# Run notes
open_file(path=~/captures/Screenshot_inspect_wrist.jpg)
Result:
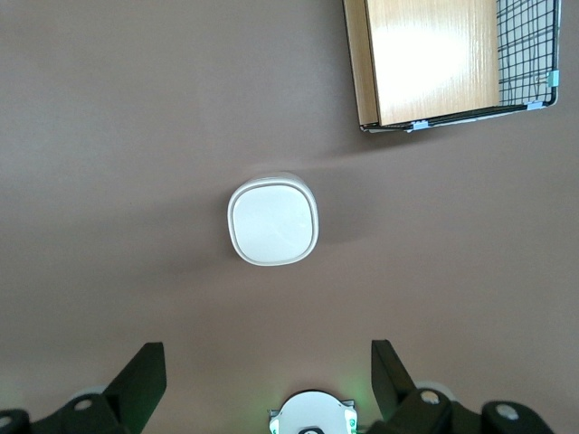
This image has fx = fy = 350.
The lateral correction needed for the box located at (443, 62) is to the right.
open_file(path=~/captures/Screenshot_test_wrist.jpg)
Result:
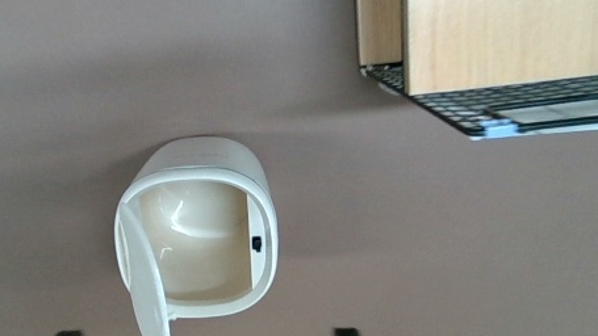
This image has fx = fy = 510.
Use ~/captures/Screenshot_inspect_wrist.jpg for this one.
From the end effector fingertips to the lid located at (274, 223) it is 36 cm.
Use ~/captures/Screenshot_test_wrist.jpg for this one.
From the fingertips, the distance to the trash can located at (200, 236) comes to 39 cm.
